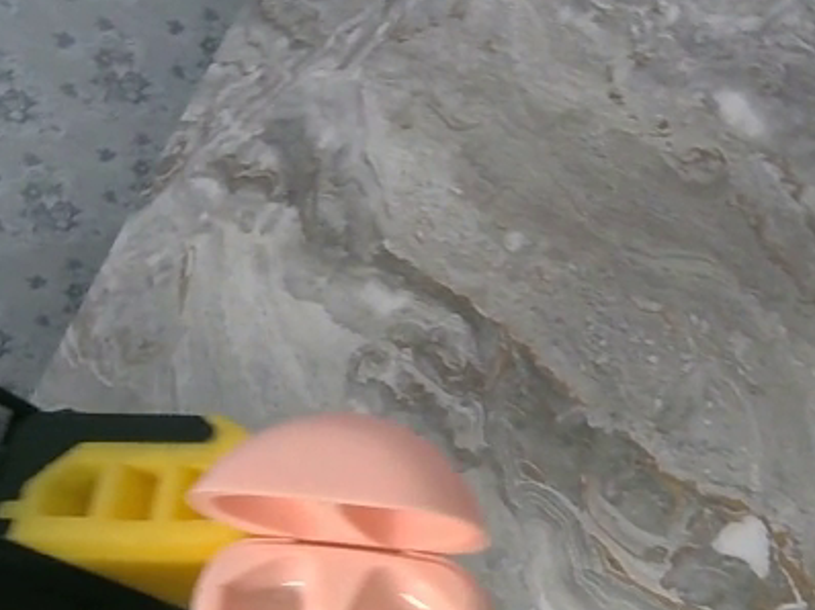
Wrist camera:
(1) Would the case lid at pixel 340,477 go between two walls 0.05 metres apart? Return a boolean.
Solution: True
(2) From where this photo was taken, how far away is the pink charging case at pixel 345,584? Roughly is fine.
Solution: 12 centimetres
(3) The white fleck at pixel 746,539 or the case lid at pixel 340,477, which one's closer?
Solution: The case lid
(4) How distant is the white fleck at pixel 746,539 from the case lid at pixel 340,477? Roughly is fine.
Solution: 21 centimetres
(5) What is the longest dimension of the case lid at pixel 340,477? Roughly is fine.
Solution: 4 centimetres
